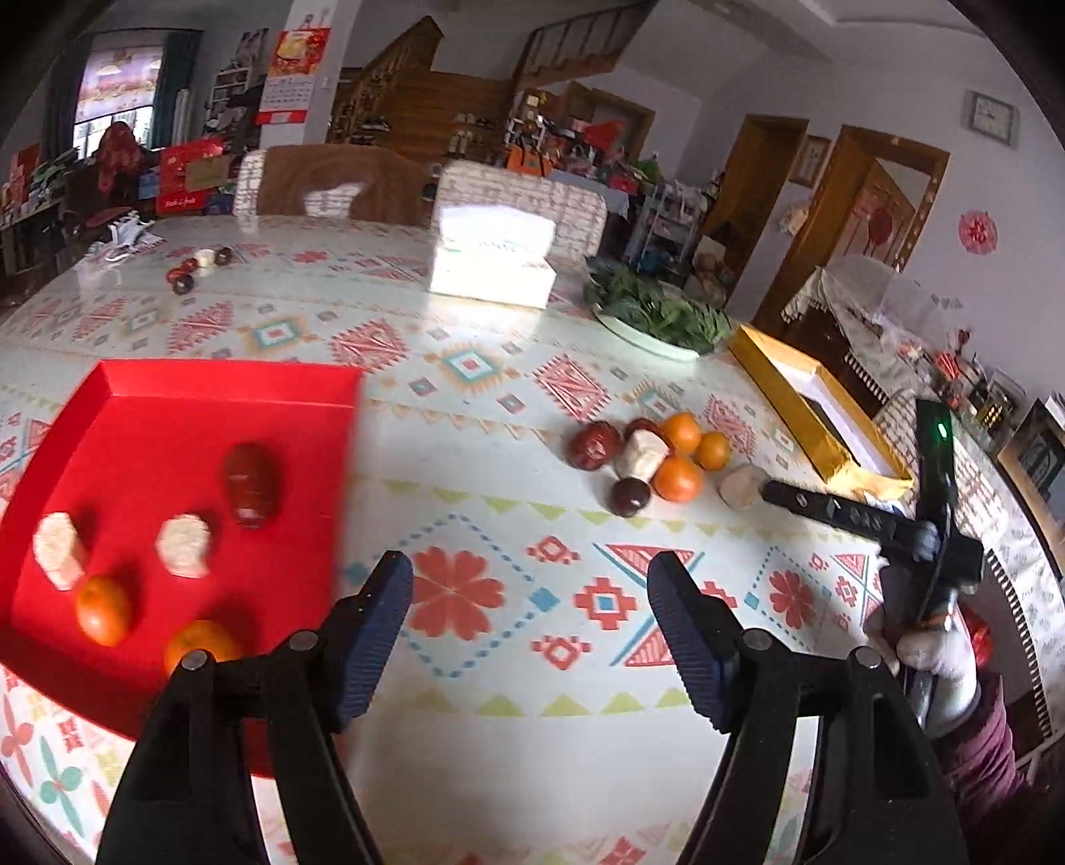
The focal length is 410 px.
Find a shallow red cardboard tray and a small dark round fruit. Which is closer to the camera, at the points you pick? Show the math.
Shallow red cardboard tray: at (271, 575), depth: about 16.6 cm
Small dark round fruit: at (630, 494), depth: about 25.7 cm
Comparison: 16.6 < 25.7
Closer: shallow red cardboard tray
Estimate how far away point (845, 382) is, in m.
1.34
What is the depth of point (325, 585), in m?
0.17
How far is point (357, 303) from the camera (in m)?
0.38
